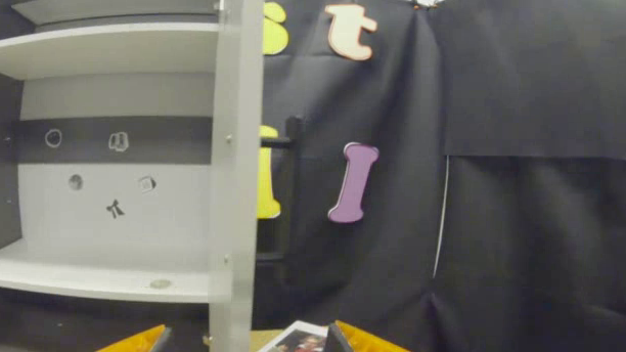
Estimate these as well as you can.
At what distance from the camera does point (431,246) appear, in centimeters?
Answer: 111.3 centimeters
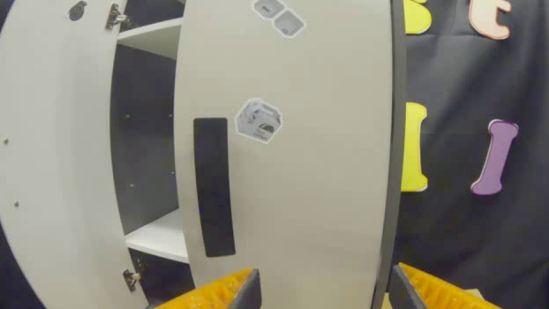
At what distance from the camera does point (541,61) appear, in centimeters?
Answer: 56.8 centimeters
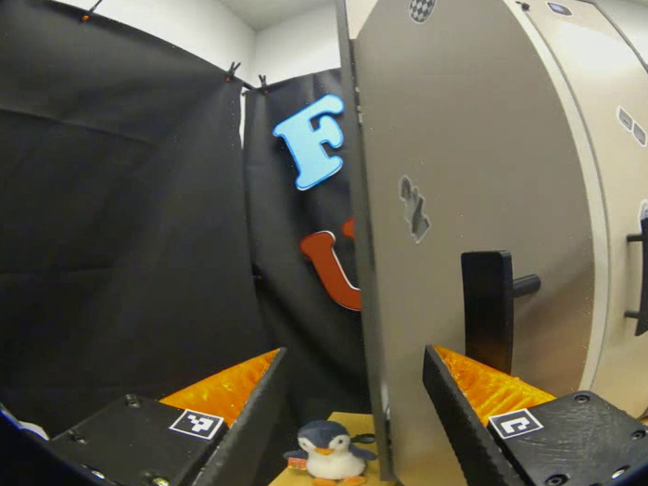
At what distance from the camera does point (230,108) appear, in centimeters?
Answer: 88.3 centimeters
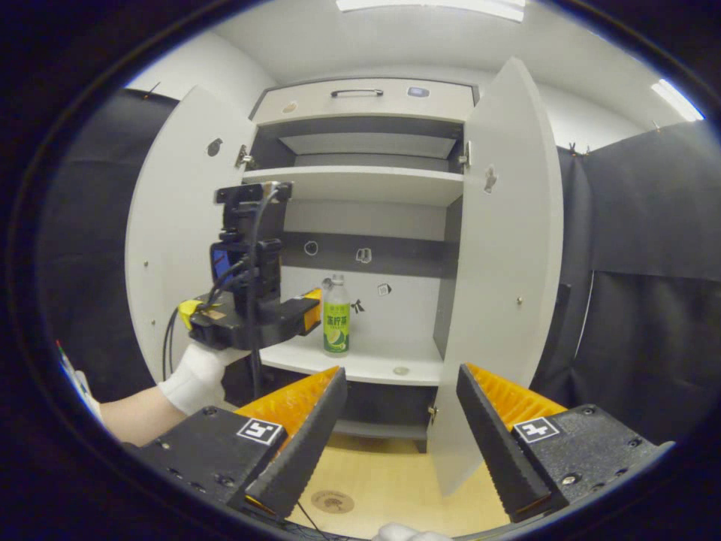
At what distance from the camera does point (347,363) appear, in centimeters?
Answer: 50.5 centimeters
